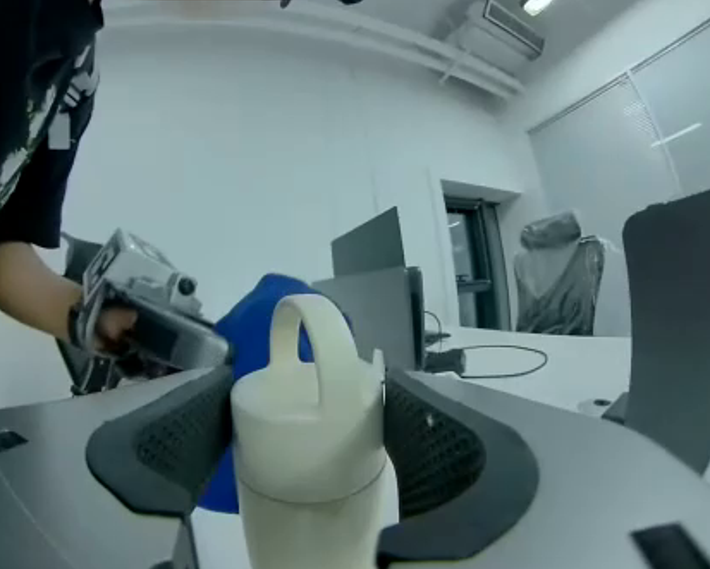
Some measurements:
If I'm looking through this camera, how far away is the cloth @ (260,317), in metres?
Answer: 0.149 meters.
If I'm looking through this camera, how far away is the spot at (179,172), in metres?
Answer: 1.151 meters.
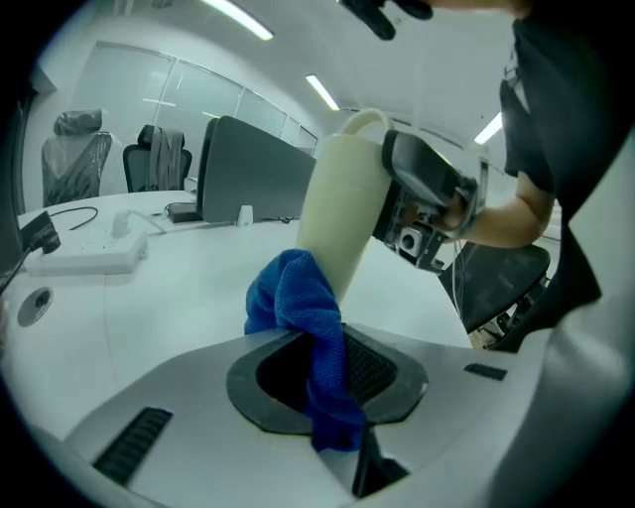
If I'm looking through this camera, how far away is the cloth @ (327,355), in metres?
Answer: 0.082 meters.
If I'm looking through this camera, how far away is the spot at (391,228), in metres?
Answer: 0.170 meters.
